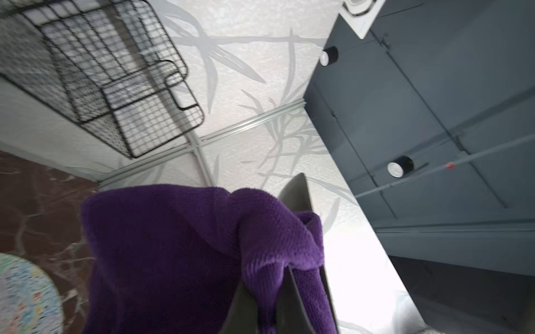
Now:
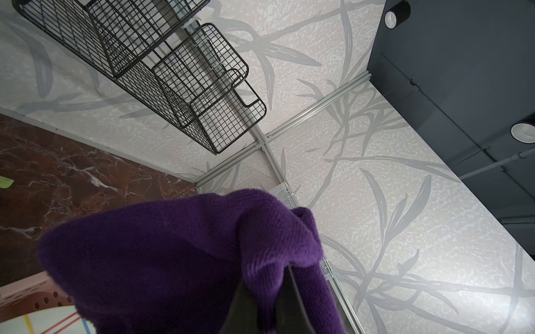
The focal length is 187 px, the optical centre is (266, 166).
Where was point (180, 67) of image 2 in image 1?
[90, 35]
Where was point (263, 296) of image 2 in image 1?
on the gripper
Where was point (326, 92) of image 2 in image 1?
[266, 108]
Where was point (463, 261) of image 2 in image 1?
[353, 270]
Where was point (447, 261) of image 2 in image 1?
[343, 270]
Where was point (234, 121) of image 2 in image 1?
[164, 117]
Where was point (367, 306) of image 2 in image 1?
hidden
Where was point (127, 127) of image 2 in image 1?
out of view
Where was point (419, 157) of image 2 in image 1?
[333, 181]
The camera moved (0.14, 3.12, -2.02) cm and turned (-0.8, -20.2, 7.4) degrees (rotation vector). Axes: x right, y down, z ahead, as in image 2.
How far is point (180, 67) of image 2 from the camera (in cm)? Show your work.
Match in image 1: (90, 35)
Lens distortion: small, but non-square pixels can throw off triangulation
Estimated depth ~ 43.4 cm
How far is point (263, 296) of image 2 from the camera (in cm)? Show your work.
Match in image 1: it moves with the camera, so can't triangulate
Estimated depth ~ 6.5 cm
